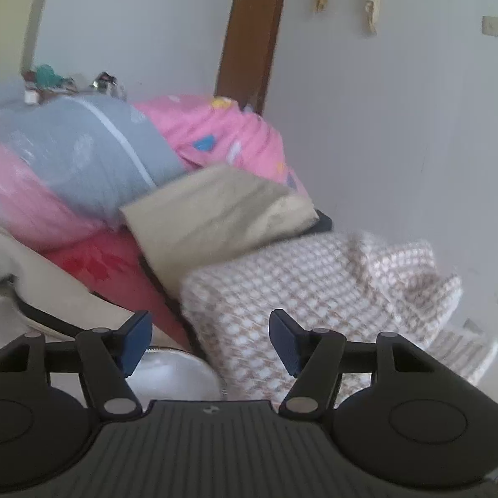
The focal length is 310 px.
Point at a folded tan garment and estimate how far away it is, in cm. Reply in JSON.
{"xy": [214, 215], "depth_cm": 44.7}
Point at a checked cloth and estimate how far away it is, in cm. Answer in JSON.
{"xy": [302, 298], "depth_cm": 27.2}
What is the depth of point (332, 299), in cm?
27.3
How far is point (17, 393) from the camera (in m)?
0.055
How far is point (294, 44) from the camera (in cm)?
154.4
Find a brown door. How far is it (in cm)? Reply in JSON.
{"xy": [252, 40], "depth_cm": 191.8}
